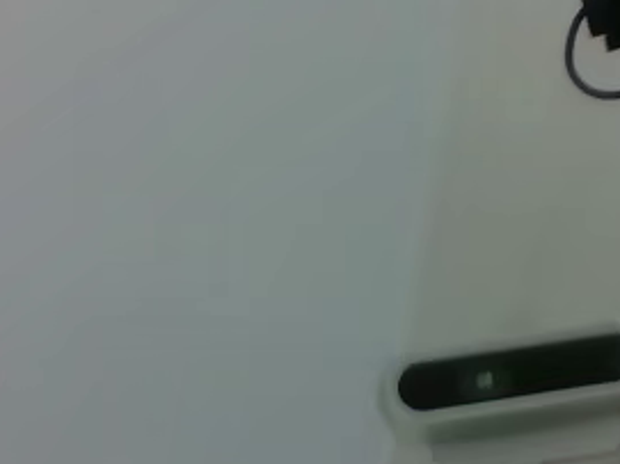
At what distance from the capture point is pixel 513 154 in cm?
110.0

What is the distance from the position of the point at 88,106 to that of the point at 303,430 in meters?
0.231

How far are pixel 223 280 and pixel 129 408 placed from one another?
9.4cm

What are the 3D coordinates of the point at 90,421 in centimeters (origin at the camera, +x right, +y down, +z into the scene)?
(-13.0, 11.2, 82.4)

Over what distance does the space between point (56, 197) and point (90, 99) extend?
0.203 ft

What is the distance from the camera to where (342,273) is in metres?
0.834

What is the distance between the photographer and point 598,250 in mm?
1097

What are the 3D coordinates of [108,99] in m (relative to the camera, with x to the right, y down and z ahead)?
(-0.119, -0.078, 0.843)

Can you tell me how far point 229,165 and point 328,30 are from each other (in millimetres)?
100

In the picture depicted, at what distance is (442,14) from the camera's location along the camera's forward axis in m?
0.848

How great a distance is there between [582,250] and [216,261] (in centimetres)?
37.7

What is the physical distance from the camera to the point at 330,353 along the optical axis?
0.830m

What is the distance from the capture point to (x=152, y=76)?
84.4 centimetres

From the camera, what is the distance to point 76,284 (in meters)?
0.833

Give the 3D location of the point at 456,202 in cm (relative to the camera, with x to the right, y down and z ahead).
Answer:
(11.3, -2.3, 107.7)

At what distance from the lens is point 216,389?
2.714 ft

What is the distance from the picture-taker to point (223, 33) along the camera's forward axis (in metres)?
0.846

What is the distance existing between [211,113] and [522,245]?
349 millimetres
